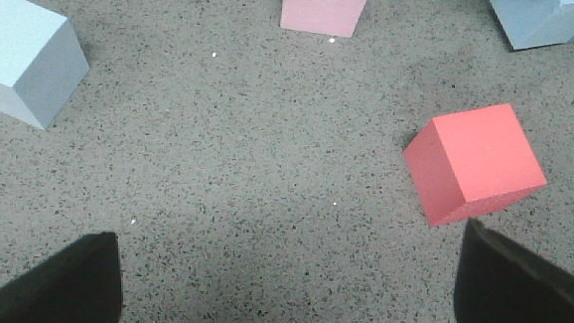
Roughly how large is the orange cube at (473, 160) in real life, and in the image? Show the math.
True span ≈ 8.2 cm
Endpoints: (414, 183), (527, 141)
Apparent span = √((527 - 414)² + (183 - 141)²) = 121 px
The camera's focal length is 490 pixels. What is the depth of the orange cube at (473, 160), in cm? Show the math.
Depth = focal length × true span / apparent span = 490 × 8.2 / 121 = 33.2 cm
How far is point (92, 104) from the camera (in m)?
0.37
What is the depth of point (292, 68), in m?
0.40
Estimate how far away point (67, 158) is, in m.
0.35
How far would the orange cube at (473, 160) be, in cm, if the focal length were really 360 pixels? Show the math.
Depth = focal length × true span / apparent span = 360 × 8.2 / 121 = 24.4 cm
